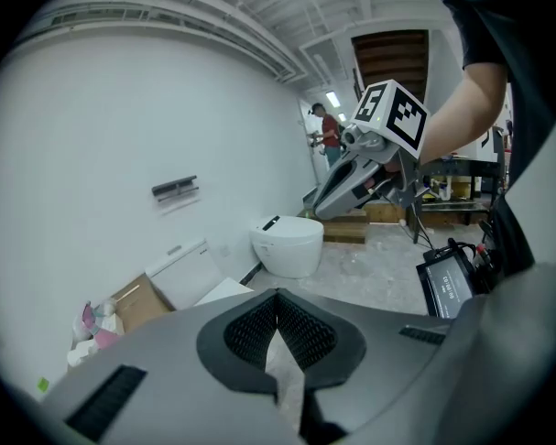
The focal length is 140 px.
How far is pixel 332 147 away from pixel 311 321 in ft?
8.55

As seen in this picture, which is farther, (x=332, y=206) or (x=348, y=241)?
(x=348, y=241)

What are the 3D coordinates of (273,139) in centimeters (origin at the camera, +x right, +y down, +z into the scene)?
(-6.2, -113.7, 171.8)

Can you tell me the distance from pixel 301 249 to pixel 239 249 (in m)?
0.59

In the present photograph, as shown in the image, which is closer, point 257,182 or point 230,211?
point 230,211

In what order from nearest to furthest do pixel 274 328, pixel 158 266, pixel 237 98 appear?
pixel 274 328, pixel 158 266, pixel 237 98

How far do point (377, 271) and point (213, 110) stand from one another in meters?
2.08

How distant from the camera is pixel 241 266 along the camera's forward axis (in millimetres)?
1298

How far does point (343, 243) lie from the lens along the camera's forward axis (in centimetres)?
156.6

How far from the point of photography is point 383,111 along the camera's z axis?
0.304 ft

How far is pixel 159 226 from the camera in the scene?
72.6 centimetres

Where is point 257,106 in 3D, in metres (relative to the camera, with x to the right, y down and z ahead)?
(-0.258, -1.488, 1.446)

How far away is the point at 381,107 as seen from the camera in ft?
0.31

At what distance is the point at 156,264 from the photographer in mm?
547

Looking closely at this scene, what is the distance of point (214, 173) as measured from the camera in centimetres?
105.6

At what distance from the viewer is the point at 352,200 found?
0.15 m

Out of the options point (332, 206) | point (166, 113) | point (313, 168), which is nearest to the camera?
point (332, 206)

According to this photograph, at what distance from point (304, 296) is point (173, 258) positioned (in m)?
0.76

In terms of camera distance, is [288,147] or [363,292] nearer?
[363,292]

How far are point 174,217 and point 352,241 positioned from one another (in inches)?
68.38

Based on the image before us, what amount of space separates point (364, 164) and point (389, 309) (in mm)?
1107

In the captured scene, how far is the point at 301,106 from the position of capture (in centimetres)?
255.2

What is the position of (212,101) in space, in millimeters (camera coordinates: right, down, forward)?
(-601, -1119, 950)
